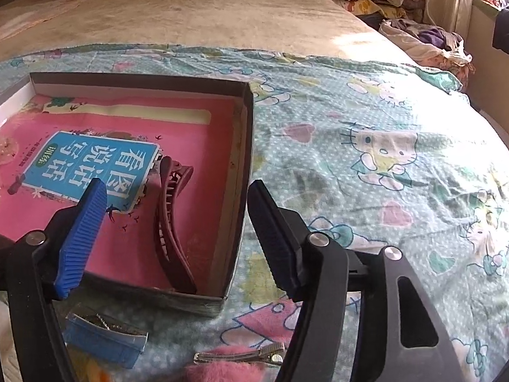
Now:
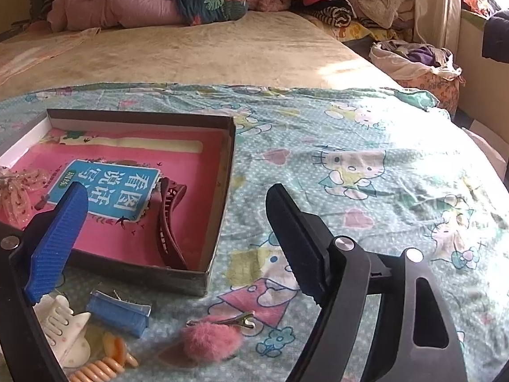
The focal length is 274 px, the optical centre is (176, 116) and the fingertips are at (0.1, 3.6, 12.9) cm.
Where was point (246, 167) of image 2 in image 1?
[265, 145]
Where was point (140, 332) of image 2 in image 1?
[133, 363]
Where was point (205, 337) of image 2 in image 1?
out of view
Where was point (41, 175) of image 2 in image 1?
[11, 145]
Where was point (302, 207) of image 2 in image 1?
[336, 198]
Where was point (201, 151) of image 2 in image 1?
[209, 122]
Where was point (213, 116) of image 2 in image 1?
[223, 80]
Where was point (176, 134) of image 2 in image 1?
[179, 101]
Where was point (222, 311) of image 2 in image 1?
[238, 337]
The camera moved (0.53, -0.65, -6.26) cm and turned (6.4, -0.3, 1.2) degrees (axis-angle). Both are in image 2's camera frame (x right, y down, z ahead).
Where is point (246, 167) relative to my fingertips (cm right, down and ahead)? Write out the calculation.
Same point in image 1: (265, 145)
Lens distortion: small
Without the rotation = (265, 145) rotated by (-6.4, 0.3, -1.2) degrees = (269, 175)
Shift in x = 269 - 246 = 23 px
Pixels from centre = 269 - 176 = 93 px
Depth = (focal length · move right - pixels from centre · move ahead) / shift = (274 · 0.53 - 93 · (-6.26)) / 23 = (145.22 - (-582.18)) / 23 = 727.4 / 23 = 31.6 cm
Right of the camera ≈ 8.4 cm
Down from the camera ≈ 6.2 cm
From the fingertips = (right, down, depth) - fingertips = (8.4, 6.2, 31.6) - (0.1, 3.6, 12.9) = (8.3, 2.6, 18.7) cm
If I closed now, would that point be between the fingertips? no
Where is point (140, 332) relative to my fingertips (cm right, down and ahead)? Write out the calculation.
Same point in image 1: (133, 363)
Lens distortion: too large to triangulate
Estimated depth ≈ 14.3 cm
Right of the camera ≈ -2.4 cm
Down from the camera ≈ 14.9 cm
From the fingertips = (right, down, depth) - fingertips = (-2.4, 14.9, 14.3) - (0.1, 3.6, 12.9) = (-2.5, 11.3, 1.4) cm
If I closed now, would that point be between the fingertips? no
